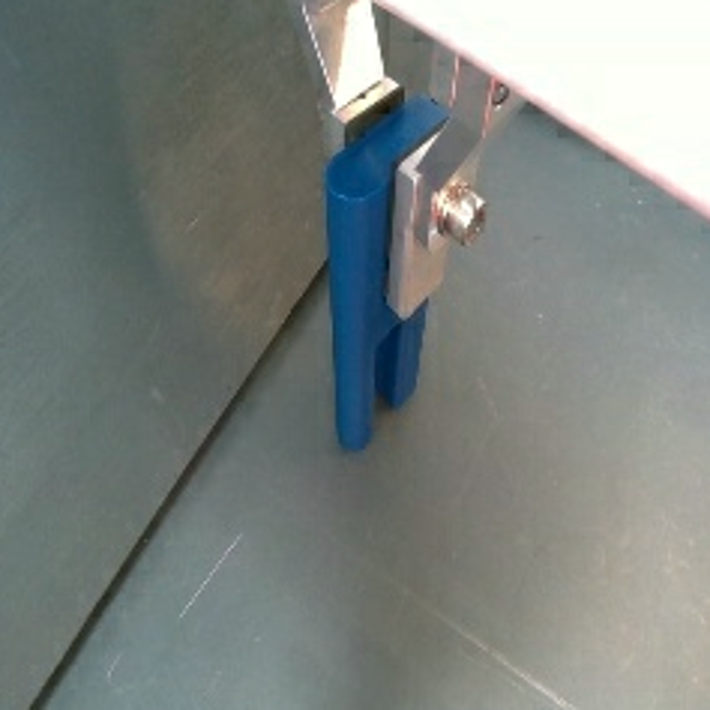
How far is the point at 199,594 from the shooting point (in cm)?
17.1

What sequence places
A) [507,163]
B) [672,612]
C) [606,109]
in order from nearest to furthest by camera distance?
1. [606,109]
2. [672,612]
3. [507,163]

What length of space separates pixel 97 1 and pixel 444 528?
199 millimetres

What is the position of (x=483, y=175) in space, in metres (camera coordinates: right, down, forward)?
(0.076, -0.079, 0.275)

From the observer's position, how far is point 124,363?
17.3 centimetres

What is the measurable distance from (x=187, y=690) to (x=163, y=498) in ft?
0.169

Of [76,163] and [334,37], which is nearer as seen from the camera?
[334,37]

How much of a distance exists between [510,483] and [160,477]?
137 mm

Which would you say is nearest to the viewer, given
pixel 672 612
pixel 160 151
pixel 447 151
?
pixel 447 151

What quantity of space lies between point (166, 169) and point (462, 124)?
0.130 m

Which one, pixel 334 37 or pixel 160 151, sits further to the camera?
pixel 160 151

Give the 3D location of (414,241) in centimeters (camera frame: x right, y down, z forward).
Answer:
(1.7, -2.4, 13.0)

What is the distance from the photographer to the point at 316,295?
0.774ft

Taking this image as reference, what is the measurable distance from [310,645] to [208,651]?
0.035 metres

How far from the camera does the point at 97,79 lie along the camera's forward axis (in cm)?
17.3

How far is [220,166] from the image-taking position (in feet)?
0.664

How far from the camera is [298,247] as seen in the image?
0.225 metres

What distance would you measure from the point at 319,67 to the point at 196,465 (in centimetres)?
12.9

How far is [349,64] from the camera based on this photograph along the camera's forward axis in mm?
128

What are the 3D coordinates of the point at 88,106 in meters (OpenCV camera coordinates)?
(-0.097, -0.068, 0.170)

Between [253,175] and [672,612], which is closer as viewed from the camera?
[672,612]

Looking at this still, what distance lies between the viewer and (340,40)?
124 mm

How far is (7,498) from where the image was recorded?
0.148 meters
